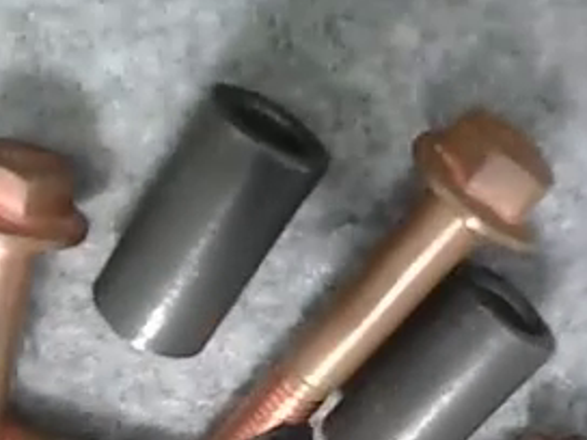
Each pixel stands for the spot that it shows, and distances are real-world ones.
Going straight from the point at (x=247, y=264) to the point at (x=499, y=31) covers 1.8 inches.
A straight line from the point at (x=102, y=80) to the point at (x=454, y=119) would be 1.9 inches long.
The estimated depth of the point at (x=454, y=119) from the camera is 5.3 inches.
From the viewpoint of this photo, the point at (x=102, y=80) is 5.3 inches away.
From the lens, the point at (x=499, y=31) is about 5.1 inches away.
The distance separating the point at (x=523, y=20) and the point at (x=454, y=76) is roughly 0.5 inches.
